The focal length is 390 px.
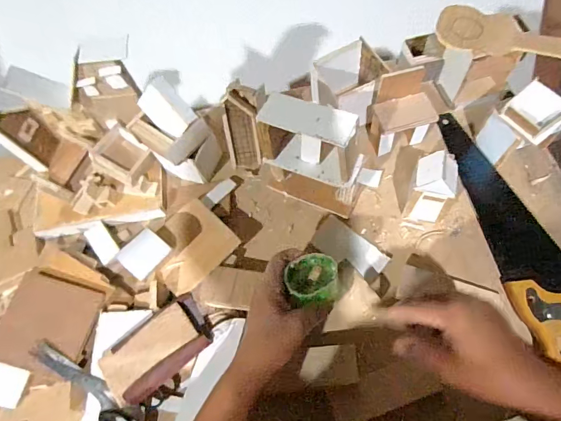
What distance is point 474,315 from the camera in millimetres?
321

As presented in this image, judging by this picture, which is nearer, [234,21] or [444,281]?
[444,281]

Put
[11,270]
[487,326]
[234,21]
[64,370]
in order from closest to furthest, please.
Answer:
1. [487,326]
2. [64,370]
3. [11,270]
4. [234,21]

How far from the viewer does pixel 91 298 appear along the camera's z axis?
487mm

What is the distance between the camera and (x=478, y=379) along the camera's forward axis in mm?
292

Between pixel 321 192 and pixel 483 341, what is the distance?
0.281m

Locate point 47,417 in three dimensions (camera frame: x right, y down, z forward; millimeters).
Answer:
(-255, 232, 458)

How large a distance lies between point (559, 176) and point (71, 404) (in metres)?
0.674

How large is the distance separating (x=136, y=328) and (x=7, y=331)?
142 mm

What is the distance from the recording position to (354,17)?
103.5 centimetres

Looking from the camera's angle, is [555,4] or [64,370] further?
[555,4]

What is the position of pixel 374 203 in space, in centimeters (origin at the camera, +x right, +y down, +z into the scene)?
(13.3, -0.9, 52.5)

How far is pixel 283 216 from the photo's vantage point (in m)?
0.536

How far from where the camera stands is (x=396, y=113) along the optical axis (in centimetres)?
50.4

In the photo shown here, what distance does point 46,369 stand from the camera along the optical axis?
1.520 ft

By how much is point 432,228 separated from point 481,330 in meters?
0.200

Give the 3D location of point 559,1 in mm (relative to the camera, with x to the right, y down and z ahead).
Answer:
(884, -657, 1146)

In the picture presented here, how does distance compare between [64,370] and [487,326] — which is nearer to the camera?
[487,326]

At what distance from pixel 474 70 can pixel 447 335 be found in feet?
1.349

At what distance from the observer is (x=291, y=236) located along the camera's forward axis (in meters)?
0.520

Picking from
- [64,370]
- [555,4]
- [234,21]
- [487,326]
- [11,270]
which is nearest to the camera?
[487,326]

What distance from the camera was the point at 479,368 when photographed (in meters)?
0.294

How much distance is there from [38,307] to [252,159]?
12.37 inches
